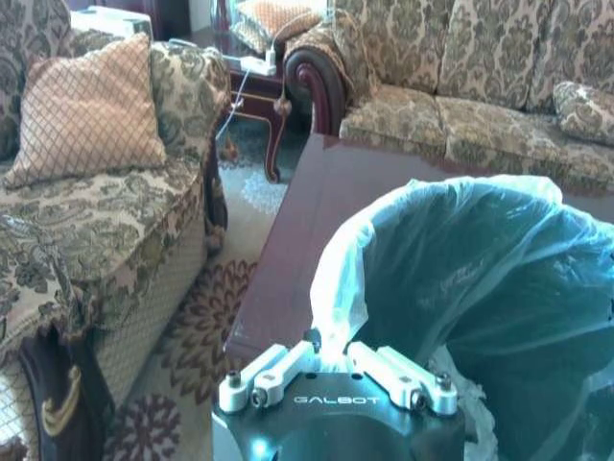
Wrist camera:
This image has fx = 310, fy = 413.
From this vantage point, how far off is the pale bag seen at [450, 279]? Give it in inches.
10.3 inches
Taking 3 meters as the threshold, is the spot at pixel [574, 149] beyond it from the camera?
No
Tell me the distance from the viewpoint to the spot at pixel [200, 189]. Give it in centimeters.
119.3 centimeters
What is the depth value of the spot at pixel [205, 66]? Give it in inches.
48.2 inches
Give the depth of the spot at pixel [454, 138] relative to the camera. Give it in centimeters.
155.6 centimeters
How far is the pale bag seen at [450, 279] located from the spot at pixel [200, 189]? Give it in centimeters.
108.7 centimeters
